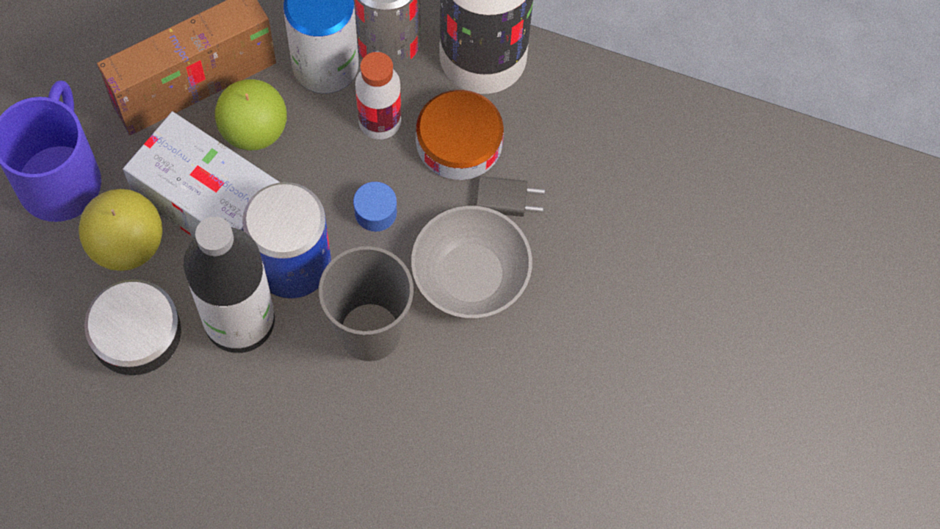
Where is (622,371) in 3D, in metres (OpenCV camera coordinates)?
(0.142, 0.100, 1.587)

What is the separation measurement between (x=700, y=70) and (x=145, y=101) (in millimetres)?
1239

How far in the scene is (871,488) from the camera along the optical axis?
1551 millimetres

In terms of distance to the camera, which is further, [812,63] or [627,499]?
[812,63]

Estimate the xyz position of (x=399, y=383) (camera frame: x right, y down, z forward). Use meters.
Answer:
(-0.066, 0.110, 1.578)

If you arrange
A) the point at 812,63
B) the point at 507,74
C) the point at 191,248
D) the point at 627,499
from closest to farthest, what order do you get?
the point at 191,248, the point at 627,499, the point at 507,74, the point at 812,63

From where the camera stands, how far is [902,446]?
5.139 ft

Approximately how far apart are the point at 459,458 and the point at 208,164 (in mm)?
359

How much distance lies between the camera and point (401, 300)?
154.9cm

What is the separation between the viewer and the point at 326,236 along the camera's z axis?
5.074ft

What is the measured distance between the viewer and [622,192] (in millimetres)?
1655

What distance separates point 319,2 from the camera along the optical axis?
158.7 centimetres

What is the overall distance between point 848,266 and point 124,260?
686mm

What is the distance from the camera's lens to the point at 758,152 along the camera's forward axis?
1675mm

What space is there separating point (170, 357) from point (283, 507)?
6.98 inches

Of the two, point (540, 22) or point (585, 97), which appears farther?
point (540, 22)

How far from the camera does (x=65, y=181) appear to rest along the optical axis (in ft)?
5.130

